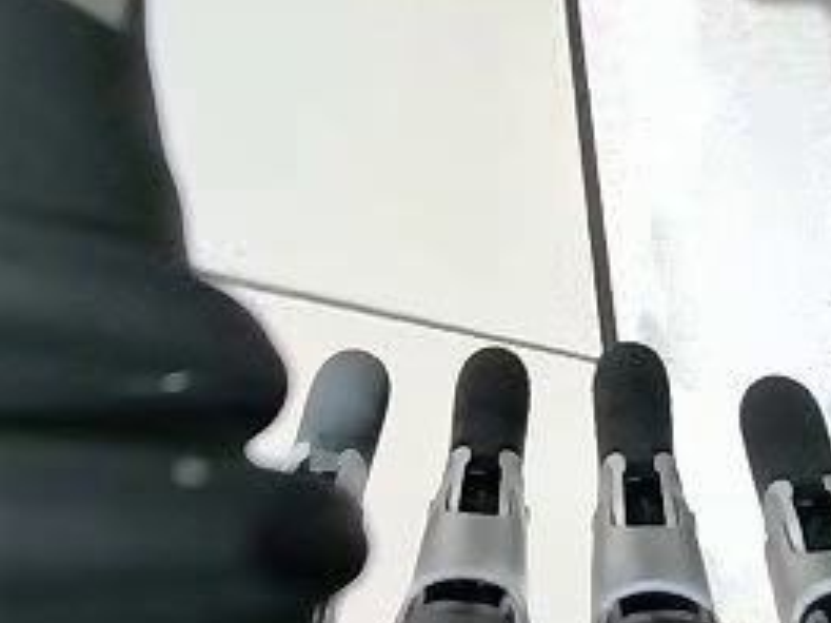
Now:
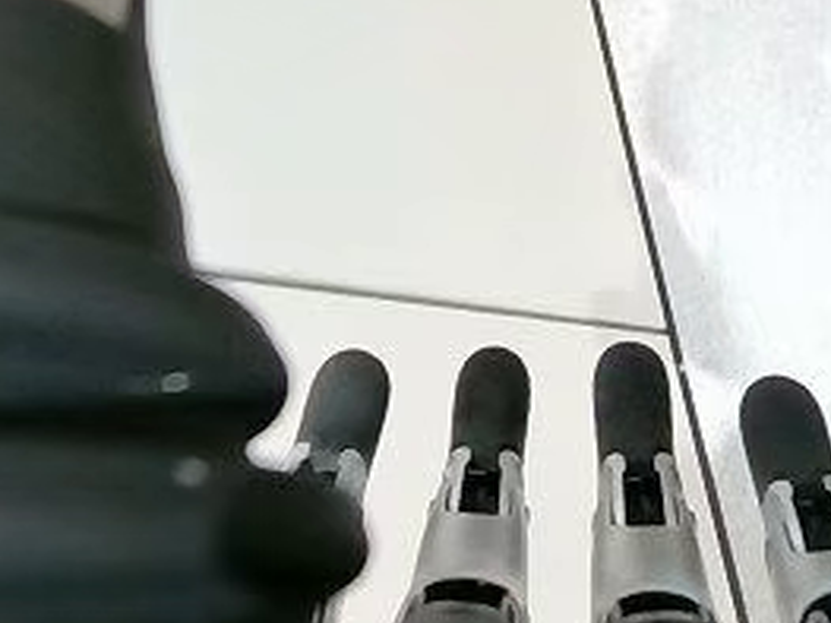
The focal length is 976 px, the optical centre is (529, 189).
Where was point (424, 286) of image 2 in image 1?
[338, 286]
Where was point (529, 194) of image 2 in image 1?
[470, 207]
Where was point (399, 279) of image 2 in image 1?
[310, 277]
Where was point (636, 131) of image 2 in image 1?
[603, 153]
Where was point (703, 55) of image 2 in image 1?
[676, 89]
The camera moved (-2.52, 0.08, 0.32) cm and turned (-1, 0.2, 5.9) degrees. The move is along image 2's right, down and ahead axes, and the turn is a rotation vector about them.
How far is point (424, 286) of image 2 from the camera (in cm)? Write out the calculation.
In image 1: (338, 286)
Lens distortion: small
With the camera's turn undone = (338, 286) rotated by (1, -0.2, -5.9) degrees = (345, 288)
Disparity in x = 345 - 424 = -79 px
Pixels from centre = 345 - 529 = -184 px
Depth = (focal length * move right - pixels from centre * move ahead) / disparity = (976 * (-2.52) - (-184) * 0.32) / (-79) = (-2459.52 - (-58.88)) / (-79) = -2400.64 / (-79) = 30.4 cm
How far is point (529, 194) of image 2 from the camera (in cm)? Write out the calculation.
In image 1: (470, 207)
Lens distortion: small
With the camera's turn undone = (470, 207) rotated by (1, -0.2, -5.9) degrees = (468, 196)
Disparity in x = 468 - 529 = -61 px
Pixels from centre = 468 - 529 = -61 px
Depth = (focal length * move right - pixels from centre * move ahead) / disparity = (976 * (-2.52) - (-61) * 0.32) / (-61) = (-2459.52 - (-19.52)) / (-61) = -2440 / (-61) = 40.0 cm
